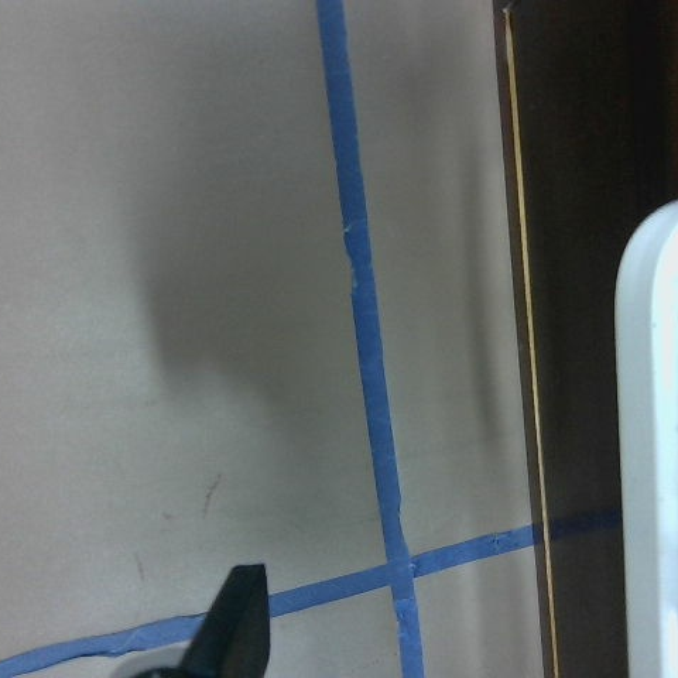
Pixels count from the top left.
Tell the distance of the fingers tips to the white bent bar @ (x=670, y=243).
Answer: around 92 mm
